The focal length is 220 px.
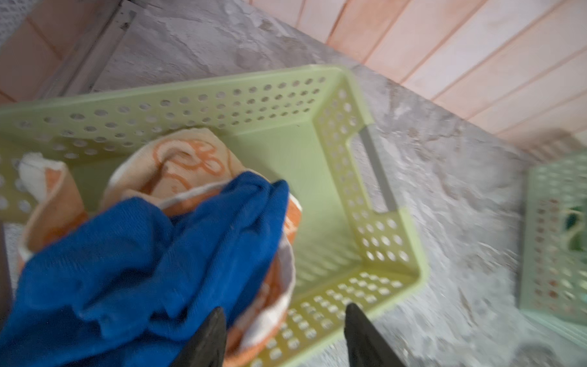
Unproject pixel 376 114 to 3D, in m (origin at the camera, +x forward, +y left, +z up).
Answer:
(0.333, -0.123, 0.095)

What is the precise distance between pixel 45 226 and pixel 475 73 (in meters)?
0.493

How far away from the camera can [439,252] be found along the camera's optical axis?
0.306 meters

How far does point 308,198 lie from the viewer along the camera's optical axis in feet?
0.862

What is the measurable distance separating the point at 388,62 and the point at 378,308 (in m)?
0.322

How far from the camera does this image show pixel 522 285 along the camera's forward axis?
0.327 metres

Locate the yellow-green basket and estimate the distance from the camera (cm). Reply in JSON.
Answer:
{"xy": [216, 104], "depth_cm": 20.1}

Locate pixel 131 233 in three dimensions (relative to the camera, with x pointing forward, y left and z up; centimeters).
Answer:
(12.5, 9.7, -2.8)

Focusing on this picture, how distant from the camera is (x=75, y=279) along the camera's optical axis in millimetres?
105

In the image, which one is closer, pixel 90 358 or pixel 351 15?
pixel 90 358

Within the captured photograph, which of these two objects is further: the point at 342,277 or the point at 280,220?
the point at 342,277

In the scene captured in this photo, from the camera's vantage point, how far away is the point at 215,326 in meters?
0.078

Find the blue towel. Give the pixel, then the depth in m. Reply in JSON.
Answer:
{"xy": [131, 262], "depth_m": 0.119}

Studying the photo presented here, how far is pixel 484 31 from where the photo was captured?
28.4 cm

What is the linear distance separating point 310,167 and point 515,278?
1.164ft

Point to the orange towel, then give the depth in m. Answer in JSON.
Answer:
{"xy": [189, 161], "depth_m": 0.183}

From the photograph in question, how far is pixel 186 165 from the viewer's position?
18.1 cm

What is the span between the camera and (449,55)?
0.317m

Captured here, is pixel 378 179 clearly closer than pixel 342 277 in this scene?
Yes

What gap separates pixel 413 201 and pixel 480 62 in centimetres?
19.9
